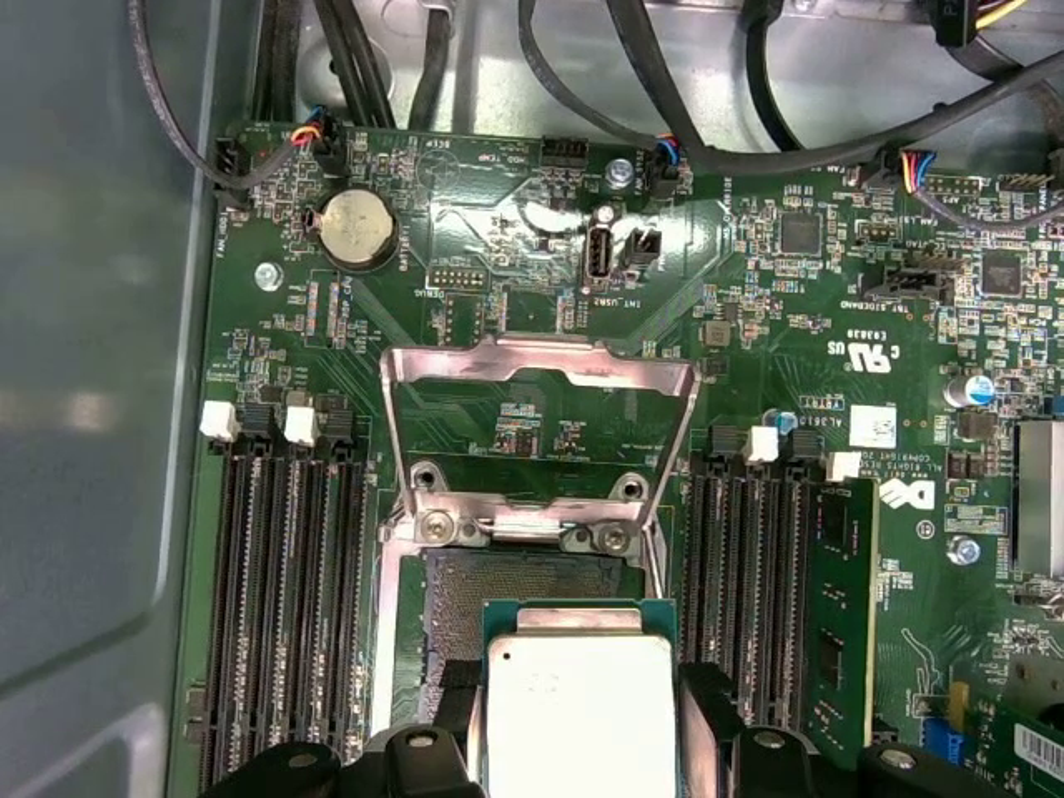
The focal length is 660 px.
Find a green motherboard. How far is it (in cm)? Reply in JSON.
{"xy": [833, 315], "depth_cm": 18.3}
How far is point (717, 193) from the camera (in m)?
0.185
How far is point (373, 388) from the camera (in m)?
0.179
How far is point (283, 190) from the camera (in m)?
0.181
